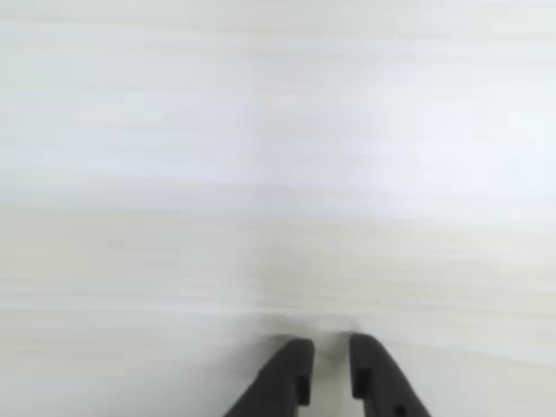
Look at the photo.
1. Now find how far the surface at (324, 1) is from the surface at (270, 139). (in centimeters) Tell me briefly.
Approximately 4.8 cm.
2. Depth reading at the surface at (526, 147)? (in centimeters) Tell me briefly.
Maybe 13.2 cm.
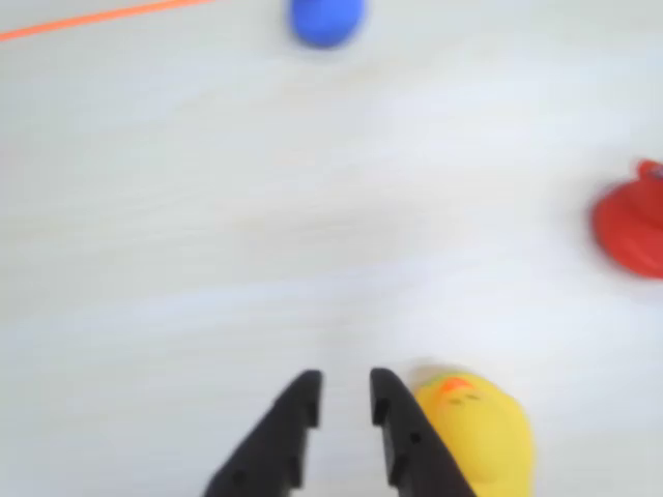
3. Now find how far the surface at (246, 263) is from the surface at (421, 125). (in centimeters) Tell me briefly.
Approximately 16.0 cm.
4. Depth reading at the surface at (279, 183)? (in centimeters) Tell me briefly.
Maybe 25.4 cm.
